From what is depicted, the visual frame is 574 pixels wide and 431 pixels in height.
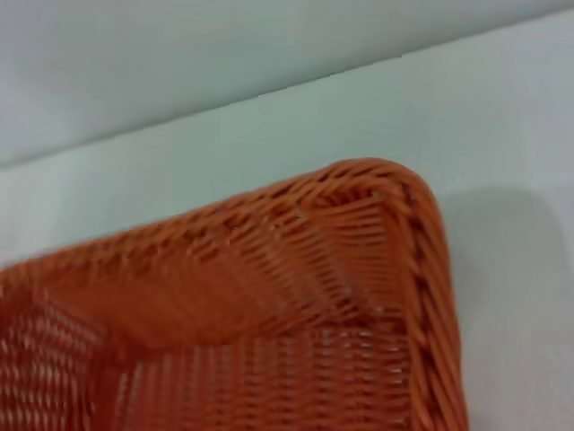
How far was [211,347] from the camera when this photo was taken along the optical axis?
0.386 metres

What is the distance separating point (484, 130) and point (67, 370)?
1.116ft

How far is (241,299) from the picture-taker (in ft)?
1.142

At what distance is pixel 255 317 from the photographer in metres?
0.361

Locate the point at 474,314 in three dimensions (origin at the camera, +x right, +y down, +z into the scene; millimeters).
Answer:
(108, 58, 326)

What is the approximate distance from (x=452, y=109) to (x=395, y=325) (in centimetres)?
16.9

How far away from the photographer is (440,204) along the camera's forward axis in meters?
0.370

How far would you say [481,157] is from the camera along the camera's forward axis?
37.0 cm

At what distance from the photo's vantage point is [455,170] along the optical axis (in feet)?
1.233

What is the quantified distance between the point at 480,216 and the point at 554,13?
0.164 m

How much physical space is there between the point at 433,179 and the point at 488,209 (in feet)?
0.152

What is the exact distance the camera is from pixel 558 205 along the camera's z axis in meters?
0.329

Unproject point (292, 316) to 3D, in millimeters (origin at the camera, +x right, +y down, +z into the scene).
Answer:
(0, 65, 354)

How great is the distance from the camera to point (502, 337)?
1.023ft
